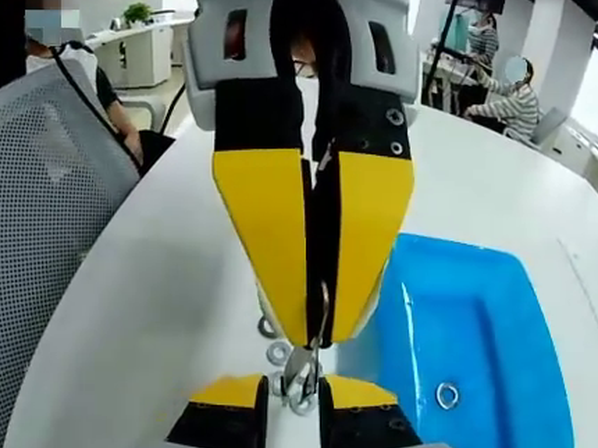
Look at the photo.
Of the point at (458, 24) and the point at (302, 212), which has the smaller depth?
the point at (302, 212)
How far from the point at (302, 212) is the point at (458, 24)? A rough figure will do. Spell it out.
one hundred ninety-six centimetres
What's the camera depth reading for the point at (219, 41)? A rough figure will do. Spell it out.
seven centimetres
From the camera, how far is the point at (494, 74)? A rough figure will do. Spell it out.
one hundred sixty-one centimetres
